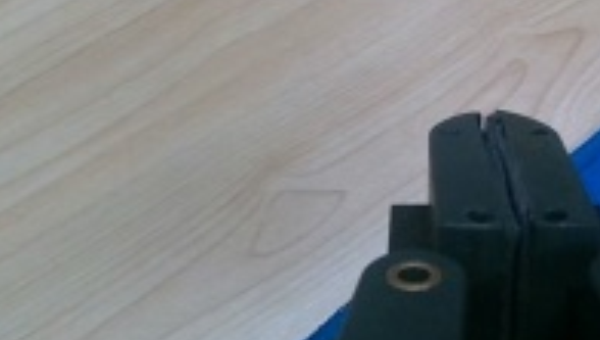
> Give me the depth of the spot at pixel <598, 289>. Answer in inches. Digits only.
2.6
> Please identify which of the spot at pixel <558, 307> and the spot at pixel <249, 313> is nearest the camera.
spot at pixel <558, 307>
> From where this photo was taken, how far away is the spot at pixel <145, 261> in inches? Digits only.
7.6
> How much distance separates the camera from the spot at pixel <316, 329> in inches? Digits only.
7.2
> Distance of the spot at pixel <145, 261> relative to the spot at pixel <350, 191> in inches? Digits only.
2.3
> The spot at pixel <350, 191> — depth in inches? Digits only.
7.7
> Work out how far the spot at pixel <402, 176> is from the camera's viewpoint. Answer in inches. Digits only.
7.7
